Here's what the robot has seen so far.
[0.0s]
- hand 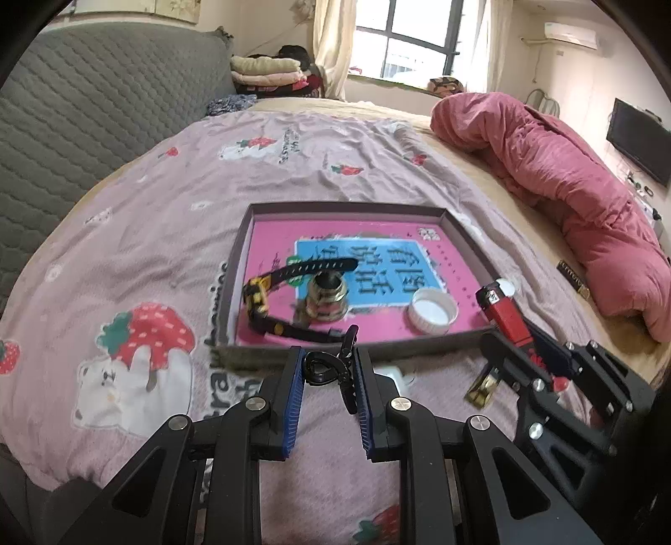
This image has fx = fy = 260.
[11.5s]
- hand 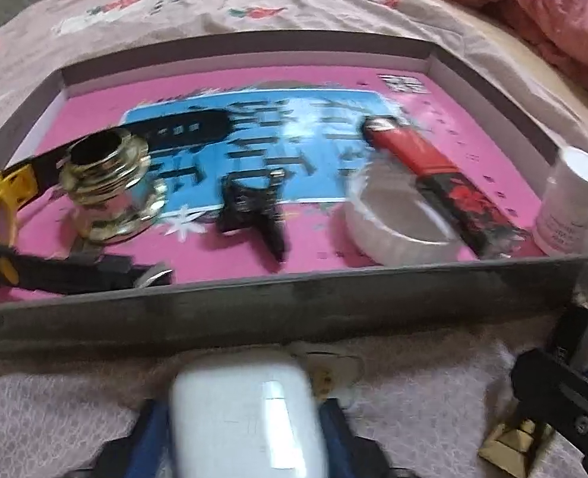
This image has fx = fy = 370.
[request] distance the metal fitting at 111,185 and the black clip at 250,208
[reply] A straight line from the metal fitting at 111,185 to the black clip at 250,208 would be 2.0 inches long.
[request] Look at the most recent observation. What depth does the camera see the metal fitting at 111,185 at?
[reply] Seen from the camera, the metal fitting at 111,185 lies at a depth of 4.8 inches.
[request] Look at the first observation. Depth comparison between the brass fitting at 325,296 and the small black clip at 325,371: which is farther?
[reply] For the brass fitting at 325,296 versus the small black clip at 325,371, the deeper object is the brass fitting.
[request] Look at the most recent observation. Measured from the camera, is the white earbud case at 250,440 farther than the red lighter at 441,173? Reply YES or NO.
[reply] NO
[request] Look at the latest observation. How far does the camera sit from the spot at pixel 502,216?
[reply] As far as I can tell, the spot at pixel 502,216 is 4.5 inches from the camera.
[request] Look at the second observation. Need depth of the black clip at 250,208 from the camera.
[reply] The black clip at 250,208 lies at roughly 5.1 inches from the camera.
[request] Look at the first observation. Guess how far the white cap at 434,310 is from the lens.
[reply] The estimated depth of the white cap at 434,310 from the camera is 9.9 inches.
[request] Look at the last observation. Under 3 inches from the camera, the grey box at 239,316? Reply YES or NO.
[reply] NO
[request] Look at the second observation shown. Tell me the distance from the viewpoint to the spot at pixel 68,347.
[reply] The scene depth at the spot at pixel 68,347 is 3.9 inches.
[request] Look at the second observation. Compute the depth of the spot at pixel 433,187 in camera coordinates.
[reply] The spot at pixel 433,187 sits 4.8 inches from the camera.
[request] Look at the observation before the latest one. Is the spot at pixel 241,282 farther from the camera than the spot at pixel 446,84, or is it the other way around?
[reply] Out of the spot at pixel 241,282 and the spot at pixel 446,84, the one further from the camera is the spot at pixel 446,84.
